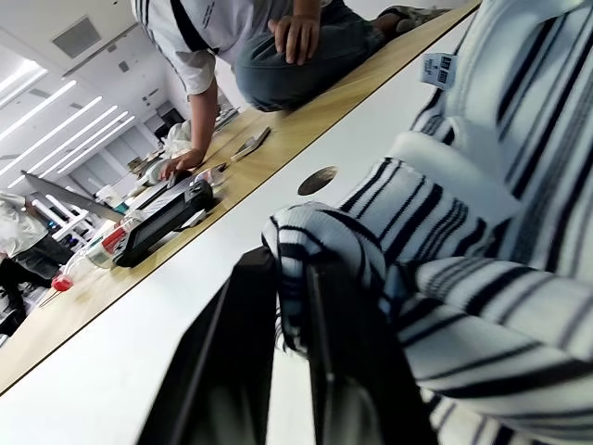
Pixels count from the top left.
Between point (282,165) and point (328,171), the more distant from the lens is point (282,165).
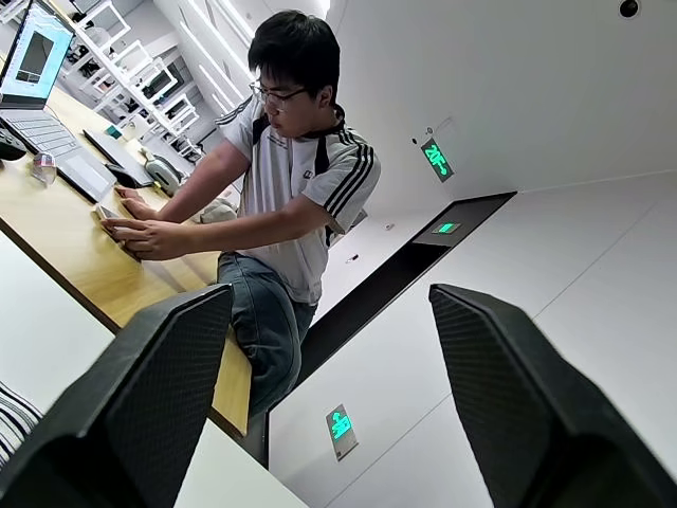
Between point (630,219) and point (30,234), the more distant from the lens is point (630,219).
